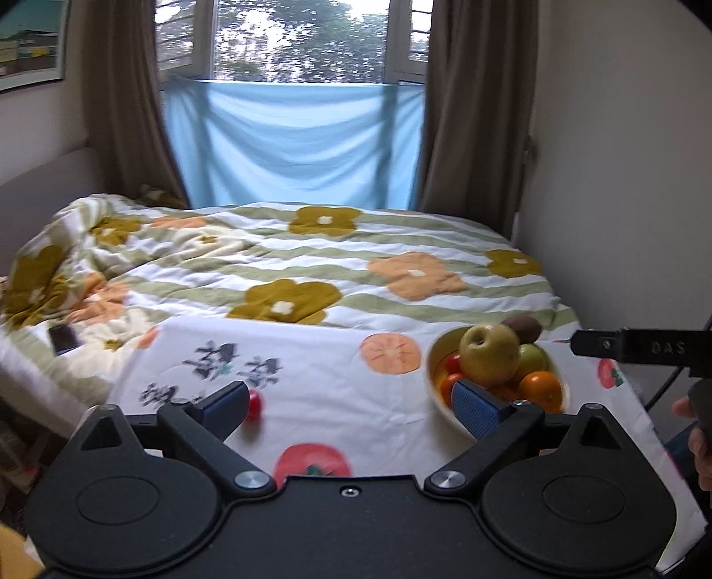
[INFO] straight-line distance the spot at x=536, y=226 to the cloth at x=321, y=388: 1333 mm
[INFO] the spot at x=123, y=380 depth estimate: 349 mm
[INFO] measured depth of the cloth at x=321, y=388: 390 mm
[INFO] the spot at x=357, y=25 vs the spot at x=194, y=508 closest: The spot at x=194, y=508
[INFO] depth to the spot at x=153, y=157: 1380 mm
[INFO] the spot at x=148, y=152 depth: 1350 mm
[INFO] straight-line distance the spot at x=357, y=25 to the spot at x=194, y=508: 1783 mm
